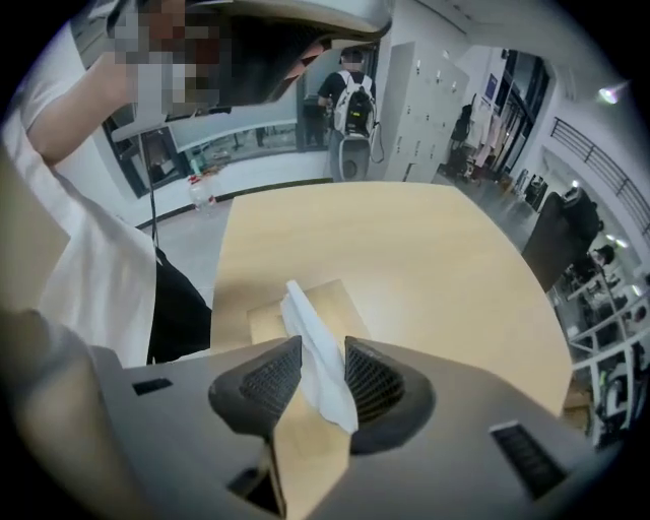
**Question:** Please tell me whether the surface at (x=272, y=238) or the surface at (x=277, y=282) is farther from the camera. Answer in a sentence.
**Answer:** The surface at (x=272, y=238) is deeper.

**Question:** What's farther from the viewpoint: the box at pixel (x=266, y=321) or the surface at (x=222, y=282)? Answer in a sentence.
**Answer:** The surface at (x=222, y=282), it's more distant.

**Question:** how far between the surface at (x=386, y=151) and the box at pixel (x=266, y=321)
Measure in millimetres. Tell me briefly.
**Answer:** About 2013 millimeters.

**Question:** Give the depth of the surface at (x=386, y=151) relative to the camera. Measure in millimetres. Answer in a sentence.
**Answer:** The camera is 1468 millimeters from the surface at (x=386, y=151).

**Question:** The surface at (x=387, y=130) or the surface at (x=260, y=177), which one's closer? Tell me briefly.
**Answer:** Looks like the surface at (x=387, y=130).

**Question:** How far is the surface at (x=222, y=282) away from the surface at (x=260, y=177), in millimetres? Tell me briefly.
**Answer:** About 2078 millimeters.

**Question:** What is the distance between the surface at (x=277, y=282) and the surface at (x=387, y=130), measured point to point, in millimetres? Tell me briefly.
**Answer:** About 1997 millimeters apart.

